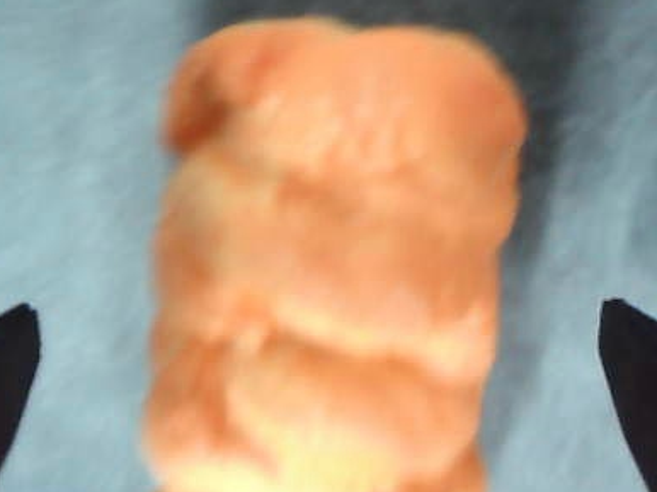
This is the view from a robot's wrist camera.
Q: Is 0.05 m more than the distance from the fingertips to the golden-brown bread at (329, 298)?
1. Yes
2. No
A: 1
